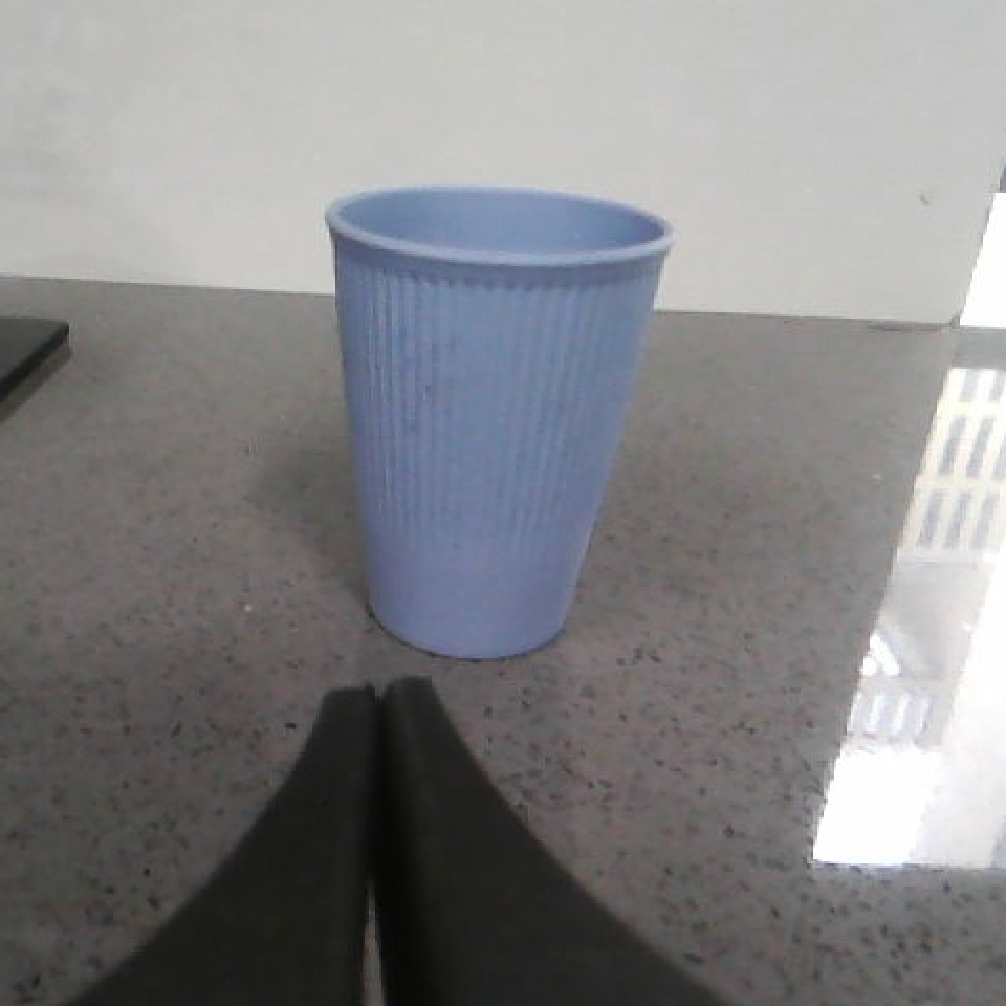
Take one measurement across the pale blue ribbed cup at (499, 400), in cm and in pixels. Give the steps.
True span ≈ 12.6 cm
Opposite edges: (499, 189), (499, 654)
Span in pixels = 654 - 189 = 465 px
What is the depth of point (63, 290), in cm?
56.5
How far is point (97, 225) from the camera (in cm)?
57.4
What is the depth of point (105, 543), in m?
0.316
